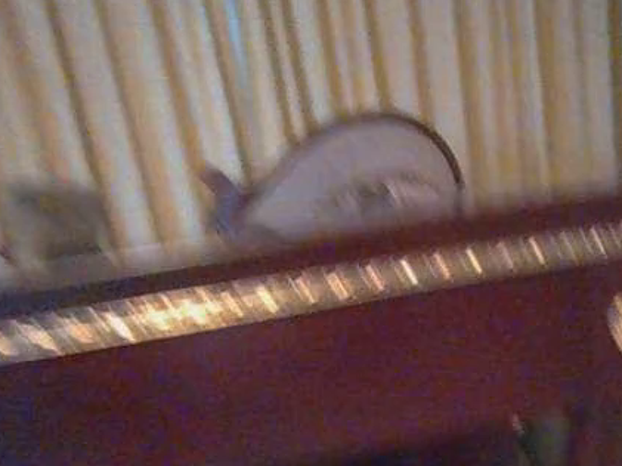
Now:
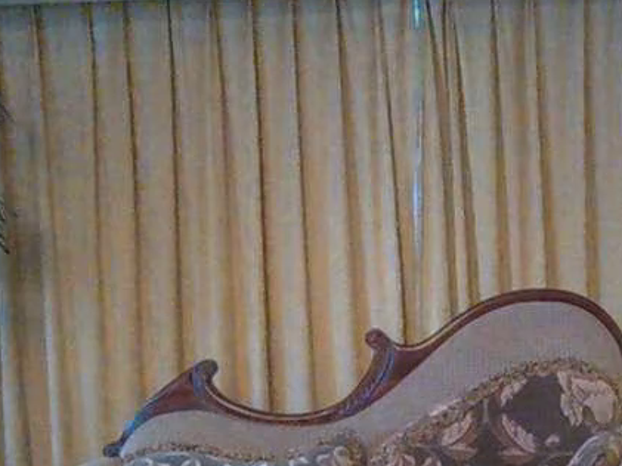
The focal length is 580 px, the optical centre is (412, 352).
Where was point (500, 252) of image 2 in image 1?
[332, 88]
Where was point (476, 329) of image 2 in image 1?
[313, 160]
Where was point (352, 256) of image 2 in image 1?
[178, 107]
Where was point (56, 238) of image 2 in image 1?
out of view
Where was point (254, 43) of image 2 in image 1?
out of view
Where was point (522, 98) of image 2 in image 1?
out of view
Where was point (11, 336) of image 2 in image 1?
out of view
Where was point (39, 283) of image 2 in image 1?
out of view
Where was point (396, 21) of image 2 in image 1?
out of view
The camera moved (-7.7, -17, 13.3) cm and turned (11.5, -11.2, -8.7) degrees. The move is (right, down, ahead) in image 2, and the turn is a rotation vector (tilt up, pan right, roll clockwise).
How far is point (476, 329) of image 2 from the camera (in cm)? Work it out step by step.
In image 1: (313, 160)
Lens distortion: small
Without the rotation = (313, 160) rotated by (-11.5, 11.2, 8.7) degrees = (449, 280)
Disparity in y = 280 - 329 = -49 px
Pixels from centre = 280 - 352 = -72 px
Depth = (focal length * move down - pixels from centre * move ahead) / disparity = (580 * (-17) - (-72) * 13.3) / (-49) = (-9860 - (-957.6)) / (-49) = -8902.4 / (-49) = 181.7 cm
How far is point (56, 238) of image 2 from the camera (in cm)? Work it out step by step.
In image 1: out of view, so can't triangulate
Depth by eye ~ 236.6 cm
